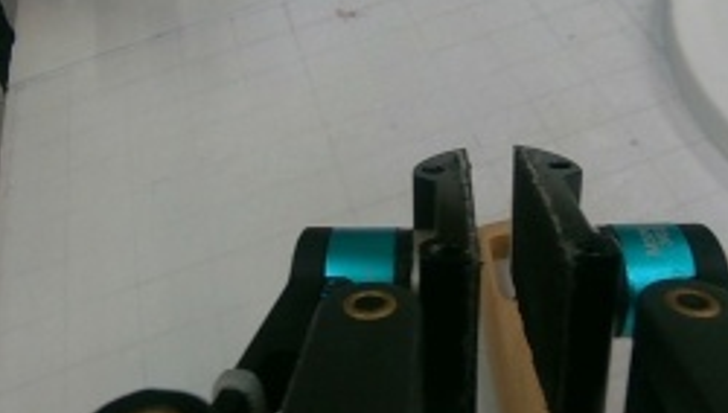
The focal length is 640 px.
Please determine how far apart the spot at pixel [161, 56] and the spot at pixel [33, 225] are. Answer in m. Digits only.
0.086
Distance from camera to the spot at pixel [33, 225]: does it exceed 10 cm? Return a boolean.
true
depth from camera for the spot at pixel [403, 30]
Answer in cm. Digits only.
25.3
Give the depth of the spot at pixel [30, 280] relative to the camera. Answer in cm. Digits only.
21.9
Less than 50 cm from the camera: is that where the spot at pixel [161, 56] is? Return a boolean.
true
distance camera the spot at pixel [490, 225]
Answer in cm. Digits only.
17.8
